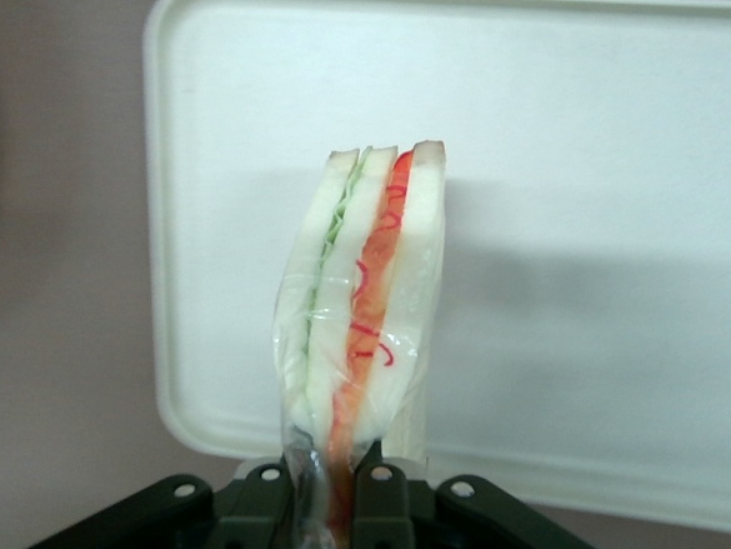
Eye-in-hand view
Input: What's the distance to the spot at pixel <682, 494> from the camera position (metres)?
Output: about 0.273 m
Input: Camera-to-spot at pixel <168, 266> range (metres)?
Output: about 0.291 m
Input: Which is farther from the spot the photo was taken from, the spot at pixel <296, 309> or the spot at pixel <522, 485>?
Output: the spot at pixel <522, 485>
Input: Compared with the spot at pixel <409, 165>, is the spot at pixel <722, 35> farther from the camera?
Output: yes
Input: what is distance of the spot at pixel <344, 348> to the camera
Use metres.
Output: about 0.133 m
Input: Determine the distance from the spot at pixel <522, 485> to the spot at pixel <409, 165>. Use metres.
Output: about 0.221 m
